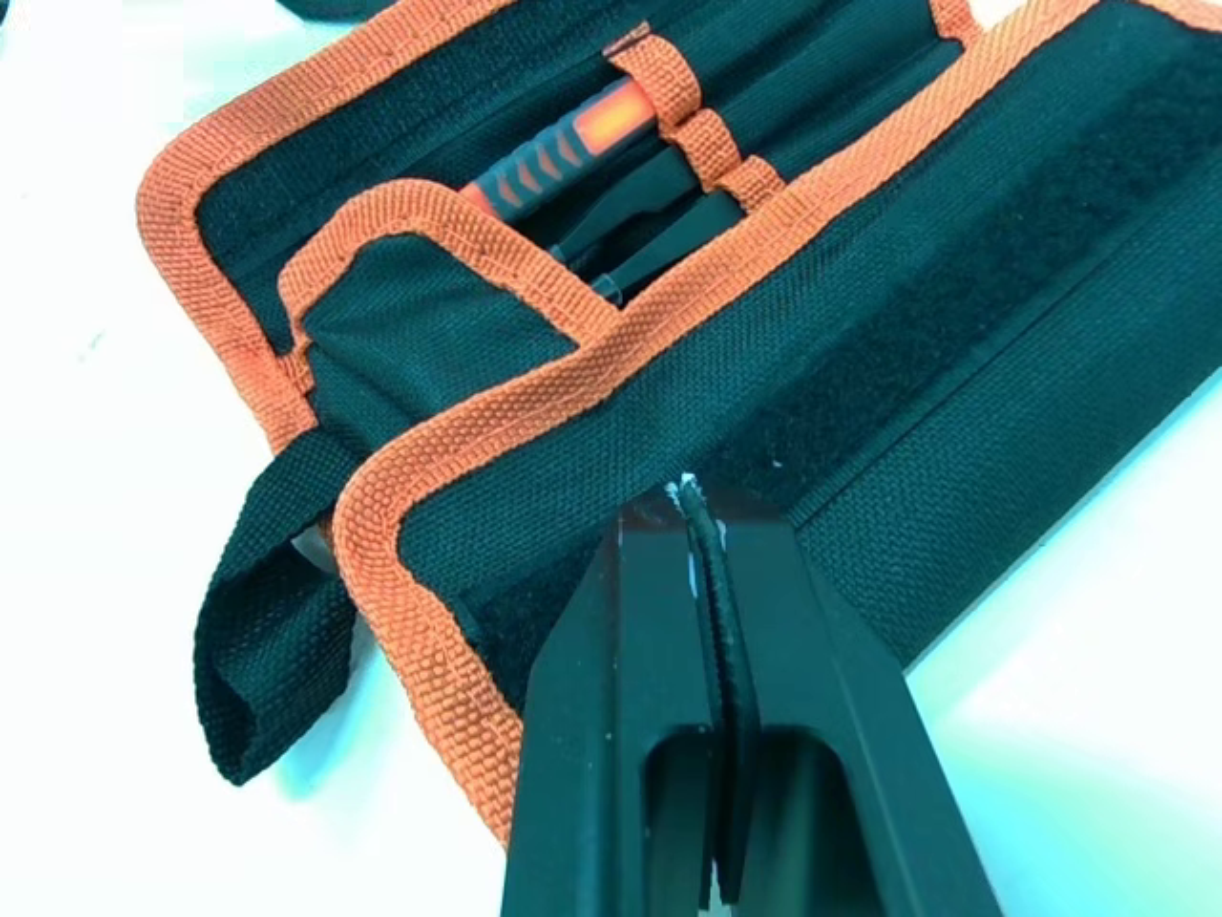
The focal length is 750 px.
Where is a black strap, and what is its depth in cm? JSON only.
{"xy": [273, 635], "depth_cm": 10.8}
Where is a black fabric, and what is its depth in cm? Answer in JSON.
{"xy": [821, 373], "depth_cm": 10.9}
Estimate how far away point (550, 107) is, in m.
0.133
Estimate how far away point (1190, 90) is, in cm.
12.1
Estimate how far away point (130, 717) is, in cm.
11.2
